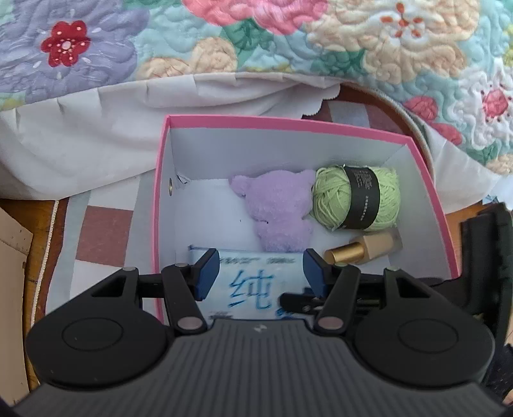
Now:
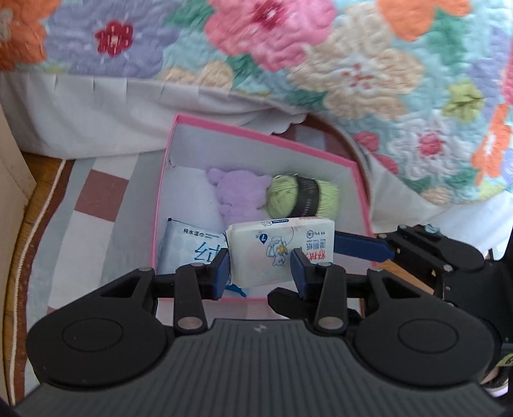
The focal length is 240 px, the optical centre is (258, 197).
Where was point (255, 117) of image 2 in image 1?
[277, 100]
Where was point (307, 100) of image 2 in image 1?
[341, 64]
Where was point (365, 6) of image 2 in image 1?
out of view
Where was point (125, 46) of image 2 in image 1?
[82, 49]
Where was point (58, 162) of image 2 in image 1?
[51, 204]
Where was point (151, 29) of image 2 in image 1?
[110, 17]
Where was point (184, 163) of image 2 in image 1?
[198, 175]
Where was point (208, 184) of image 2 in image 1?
[234, 197]
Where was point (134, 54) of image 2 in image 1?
[96, 55]
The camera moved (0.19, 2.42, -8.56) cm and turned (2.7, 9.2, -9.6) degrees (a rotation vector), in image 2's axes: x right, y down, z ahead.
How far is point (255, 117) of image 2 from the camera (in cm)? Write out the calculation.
In image 1: (277, 100)
Lens distortion: too large to triangulate
Depth by eye: about 39.1 cm
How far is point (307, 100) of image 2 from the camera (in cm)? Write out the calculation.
In image 1: (341, 64)
Lens distortion: too large to triangulate
Depth by eye: about 31.4 cm
